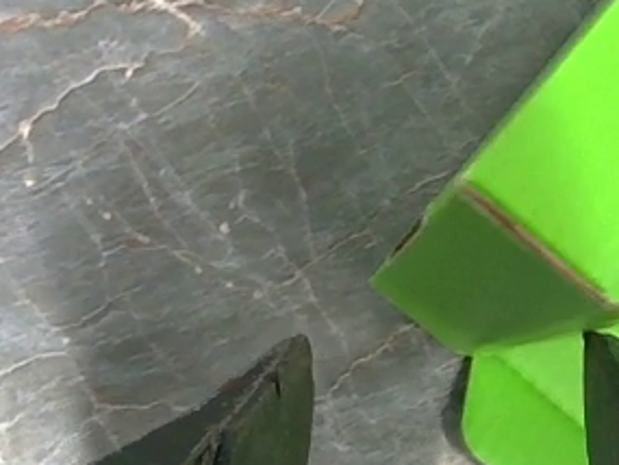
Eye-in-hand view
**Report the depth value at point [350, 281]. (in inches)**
7.1

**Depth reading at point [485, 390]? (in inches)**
7.0

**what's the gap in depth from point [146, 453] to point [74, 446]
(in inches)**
2.7

